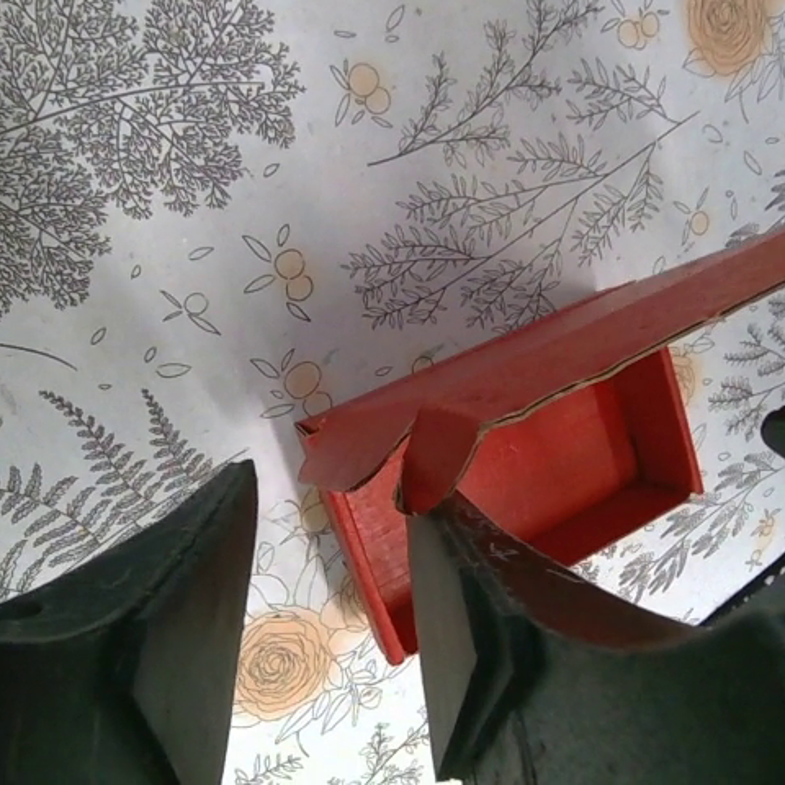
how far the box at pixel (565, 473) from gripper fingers 14.7 cm.
